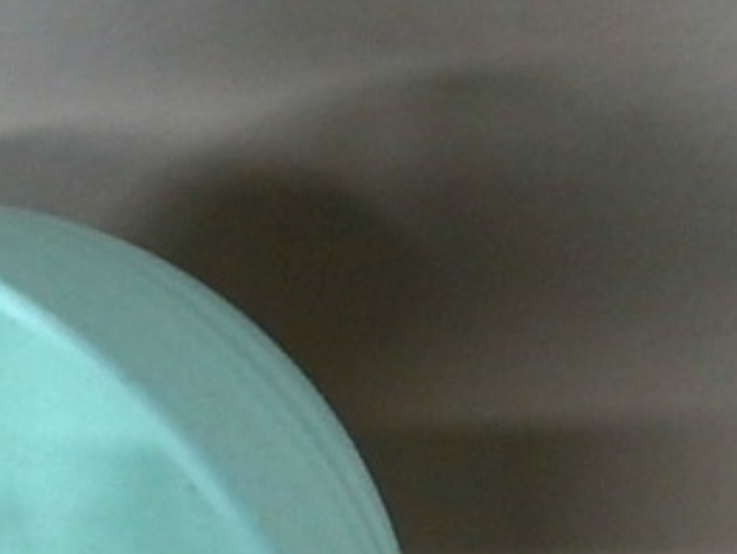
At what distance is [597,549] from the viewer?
206 millimetres

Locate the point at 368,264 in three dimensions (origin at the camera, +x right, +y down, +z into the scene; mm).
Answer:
(0, -2, 198)

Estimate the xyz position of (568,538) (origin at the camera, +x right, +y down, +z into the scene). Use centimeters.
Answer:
(3.8, 4.9, 20.6)

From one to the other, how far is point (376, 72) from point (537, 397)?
6.5 centimetres

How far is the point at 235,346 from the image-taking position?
135mm

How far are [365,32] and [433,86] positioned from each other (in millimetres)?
15

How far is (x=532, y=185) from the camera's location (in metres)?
0.186

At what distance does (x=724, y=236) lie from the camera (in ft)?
0.594

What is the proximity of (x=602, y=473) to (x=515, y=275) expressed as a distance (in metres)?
0.041

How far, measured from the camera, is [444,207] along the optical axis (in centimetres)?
19.1

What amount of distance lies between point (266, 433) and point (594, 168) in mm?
84

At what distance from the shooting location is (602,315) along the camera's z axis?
19.1 centimetres

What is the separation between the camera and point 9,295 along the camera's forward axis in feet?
0.383

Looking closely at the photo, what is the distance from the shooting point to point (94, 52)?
0.197 meters

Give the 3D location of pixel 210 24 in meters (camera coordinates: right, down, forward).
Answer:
(-0.027, -0.044, 0.190)

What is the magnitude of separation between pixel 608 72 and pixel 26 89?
104 mm

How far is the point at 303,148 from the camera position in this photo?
0.194 m

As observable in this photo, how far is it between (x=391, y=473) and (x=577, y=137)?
7.4 centimetres
